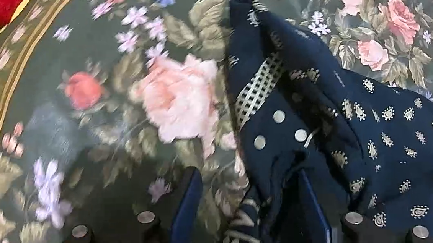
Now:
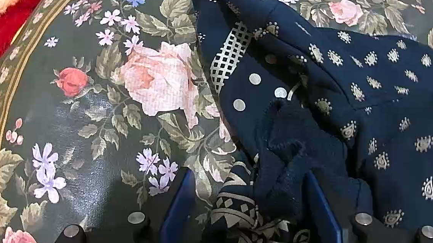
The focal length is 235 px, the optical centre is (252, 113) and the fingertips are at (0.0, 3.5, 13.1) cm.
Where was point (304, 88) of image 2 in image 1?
[323, 134]
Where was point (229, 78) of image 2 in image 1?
[256, 114]
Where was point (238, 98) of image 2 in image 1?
[260, 135]
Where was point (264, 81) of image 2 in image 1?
[287, 120]
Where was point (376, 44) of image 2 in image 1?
[396, 98]
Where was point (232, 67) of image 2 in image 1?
[260, 101]
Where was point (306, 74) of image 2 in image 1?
[330, 125]
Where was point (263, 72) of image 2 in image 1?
[288, 111]
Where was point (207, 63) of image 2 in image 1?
[233, 90]
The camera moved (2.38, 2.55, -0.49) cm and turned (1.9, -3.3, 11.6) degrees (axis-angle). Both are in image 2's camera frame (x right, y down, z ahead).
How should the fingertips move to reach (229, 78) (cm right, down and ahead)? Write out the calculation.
Match in image 1: (256, 114)
Lens distortion: small
Corrected for the turn = (256, 114) rotated by (-1.9, 3.3, -11.6) degrees = (270, 120)
Parallax in y = 120 - 78 = 42 px
Pixels from centre = 120 - 113 = 7 px
Depth = (focal length * move down - pixels from centre * move ahead) / parallax = (235 * 2.55 - 7 * (-0.49)) / 42 = (599.25 - (-3.43)) / 42 = 602.68 / 42 = 14.3 cm
Right of the camera = (x - centre x) * depth / focal length = (229 - 252) * 14.3 / 235 = -1.4 cm
Down from the camera = (y - centre y) * depth / focal length = (78 - 113) * 14.3 / 235 = -2.1 cm
Offset = (right, down, depth) - fingertips = (-1.4, -2.1, 14.3) - (0.0, 3.5, 13.1) = (-1.4, -5.6, 1.2) cm
Between the fingers? no
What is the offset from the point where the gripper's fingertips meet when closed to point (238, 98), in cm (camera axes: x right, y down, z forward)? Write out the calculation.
Match in image 1: (260, 135)
Lens distortion: small
Corrected for the turn = (260, 135) rotated by (-1.9, 3.3, -11.6) degrees = (279, 139)
Parallax in x = 279 - 238 = 41 px
Pixels from centre = 279 - 252 = 27 px
Depth = (focal length * move right - pixels from centre * move ahead) / parallax = (235 * 2.38 - 27 * (-0.49)) / 41 = (559.3 - (-13.23)) / 41 = 572.53 / 41 = 14.0 cm
Right of the camera = (x - centre x) * depth / focal length = (238 - 252) * 14.0 / 235 = -0.8 cm
Down from the camera = (y - centre y) * depth / focal length = (98 - 113) * 14.0 / 235 = -0.9 cm
Offset = (right, down, depth) - fingertips = (-0.8, -0.9, 14.0) - (0.0, 3.5, 13.1) = (-0.8, -4.4, 0.9) cm
Between the fingers? no
